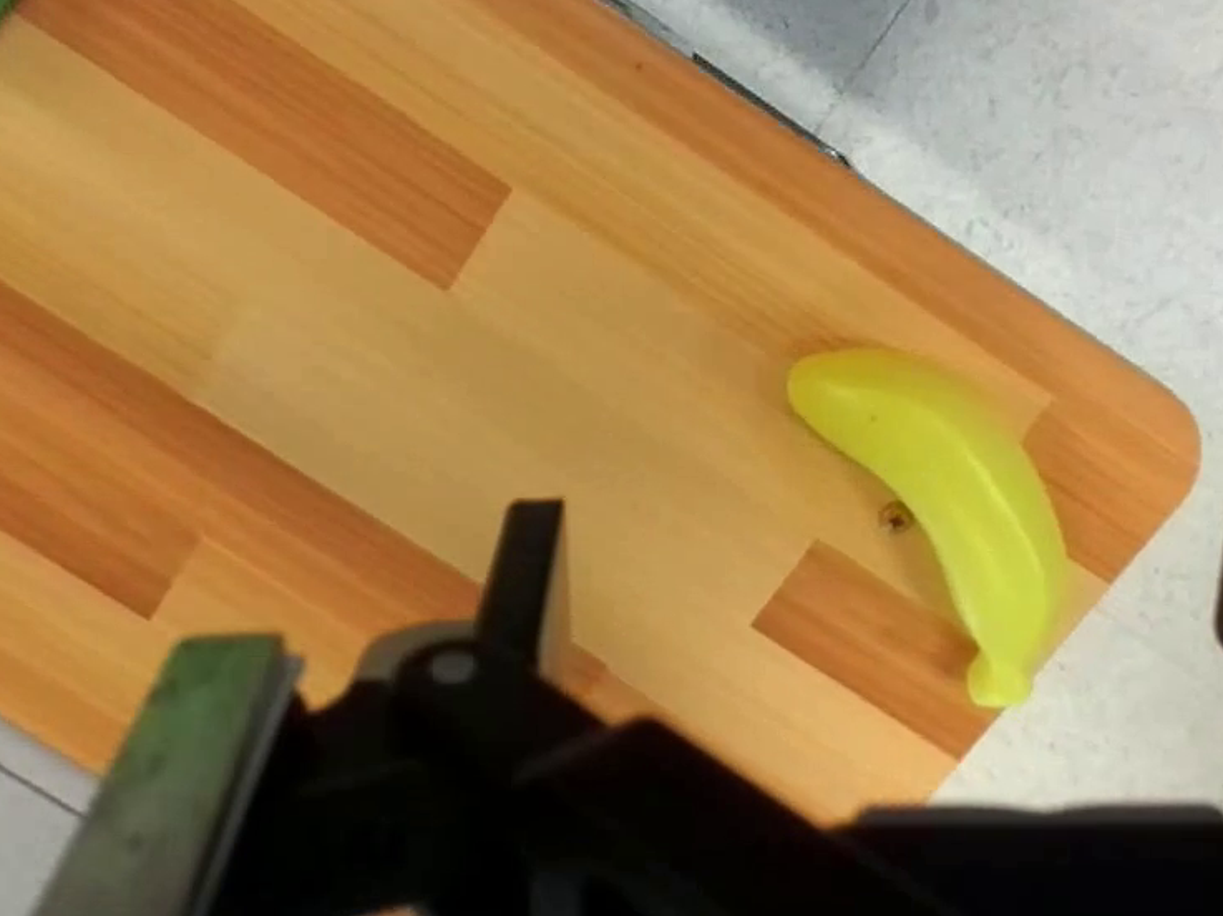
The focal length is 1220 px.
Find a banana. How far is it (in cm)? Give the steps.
Location: (886, 407)
Endpoints: (858, 349), (1048, 655)
Size in the image = sqrt((1048 - 858)^2 + (655 - 349)^2) = 360 px
True size ≈ 9.2 cm
Distance from the camera = focal length * true size / size in the image = 1220 * 9.2 / 360 = 31.2 cm
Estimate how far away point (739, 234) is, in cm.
28.9
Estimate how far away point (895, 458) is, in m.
0.289
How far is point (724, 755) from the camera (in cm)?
33.0
